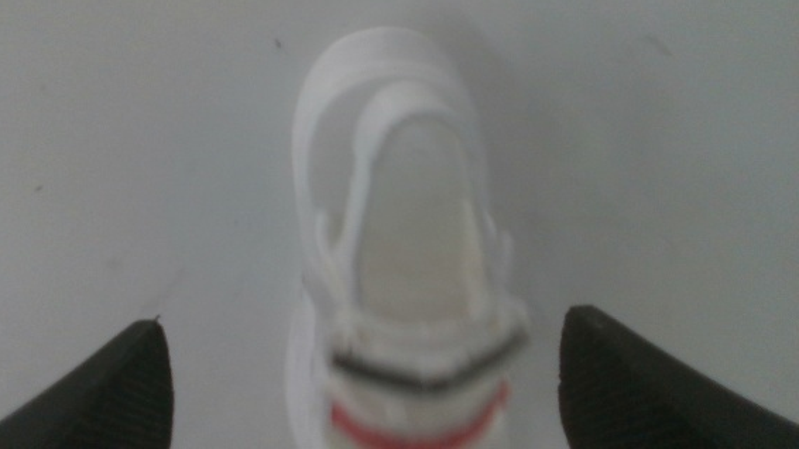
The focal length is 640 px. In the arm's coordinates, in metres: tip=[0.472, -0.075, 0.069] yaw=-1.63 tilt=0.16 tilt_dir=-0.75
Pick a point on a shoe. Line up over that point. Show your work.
Shoe: at (405, 223)
Spot straight below the gripper: (344, 251)
Error right in the picture ≈ 0.018 m
Error up in the picture ≈ 0.007 m
Picture right, in the arm's axes = (cos(yaw), sin(yaw)) = (cos(-1.63), sin(-1.63)) = (-0.059, -0.998)
Picture up, in the arm's axes = (-sin(yaw), cos(yaw)) = (0.998, -0.059)
Move = error right × picture right + error up × picture up = 0.018 × (-0.059, -0.998) + 0.007 × (0.998, -0.059) = (0.006, -0.018) m
Target = tip + move = (0.472, -0.075) + (0.006, -0.018) = (0.478, -0.093) m
Length of the move = √(0.006² + (-0.018)²) = 0.019 m
Already lined up (within 0.02 m)? 0.019 < 0.02, so yes
